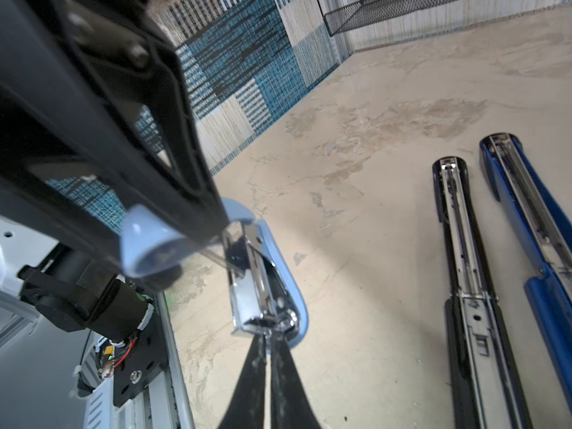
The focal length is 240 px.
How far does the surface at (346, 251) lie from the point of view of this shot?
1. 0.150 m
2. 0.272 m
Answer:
2. 0.272 m
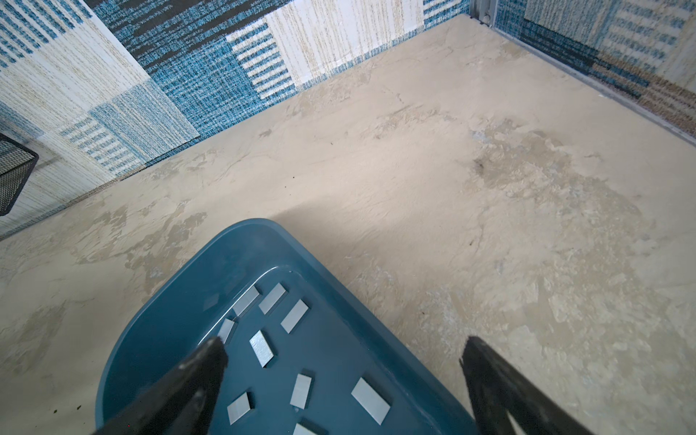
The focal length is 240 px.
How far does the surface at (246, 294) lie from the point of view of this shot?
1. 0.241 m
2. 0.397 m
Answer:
1. 0.241 m
